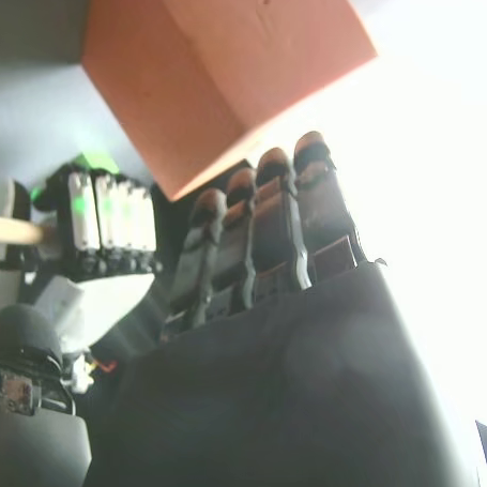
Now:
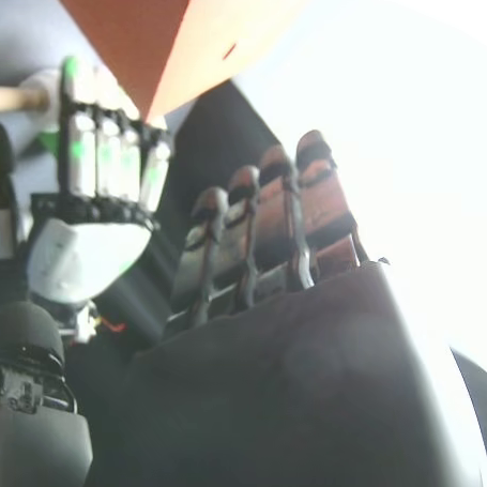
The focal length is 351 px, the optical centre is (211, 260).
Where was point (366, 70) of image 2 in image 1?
[348, 126]
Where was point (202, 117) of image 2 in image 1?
hidden
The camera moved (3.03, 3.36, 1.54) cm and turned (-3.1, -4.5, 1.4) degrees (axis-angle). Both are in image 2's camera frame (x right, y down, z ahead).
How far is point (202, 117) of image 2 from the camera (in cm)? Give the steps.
In image 1: hidden, so can't triangulate
Depth by eye ≈ 72.4 cm
